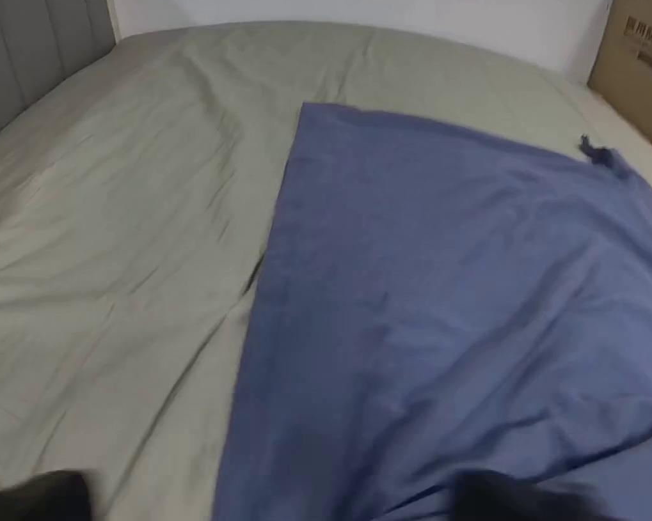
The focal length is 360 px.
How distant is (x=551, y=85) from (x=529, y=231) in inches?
29.26

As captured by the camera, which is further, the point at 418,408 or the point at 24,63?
the point at 24,63

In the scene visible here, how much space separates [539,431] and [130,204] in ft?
1.15

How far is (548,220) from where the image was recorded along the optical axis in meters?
0.33

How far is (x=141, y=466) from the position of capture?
0.477 ft

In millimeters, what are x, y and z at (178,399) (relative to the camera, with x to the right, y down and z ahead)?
(-79, 75, 175)

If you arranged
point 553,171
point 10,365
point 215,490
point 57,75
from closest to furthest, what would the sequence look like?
point 215,490, point 10,365, point 553,171, point 57,75

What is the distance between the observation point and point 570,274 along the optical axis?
27.8 cm

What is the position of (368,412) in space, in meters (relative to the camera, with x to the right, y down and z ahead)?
(0.025, 0.080, 0.181)

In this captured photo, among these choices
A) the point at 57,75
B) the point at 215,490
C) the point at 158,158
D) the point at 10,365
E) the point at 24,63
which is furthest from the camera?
the point at 57,75

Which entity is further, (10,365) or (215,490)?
(10,365)

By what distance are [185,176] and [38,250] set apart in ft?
0.49

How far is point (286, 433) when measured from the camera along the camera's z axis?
168 millimetres

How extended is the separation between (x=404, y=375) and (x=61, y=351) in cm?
21.3

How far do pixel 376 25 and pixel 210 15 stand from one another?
0.46 m

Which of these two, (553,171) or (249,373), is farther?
(553,171)

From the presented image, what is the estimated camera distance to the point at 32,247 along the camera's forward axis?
0.24m

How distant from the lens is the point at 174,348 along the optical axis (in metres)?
0.20

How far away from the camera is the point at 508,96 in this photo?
59.9cm

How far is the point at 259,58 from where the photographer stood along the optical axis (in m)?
0.59

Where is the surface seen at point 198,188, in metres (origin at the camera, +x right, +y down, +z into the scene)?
(-0.111, -0.066, 0.306)

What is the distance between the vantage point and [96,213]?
0.908ft

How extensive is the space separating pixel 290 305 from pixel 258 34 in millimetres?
771
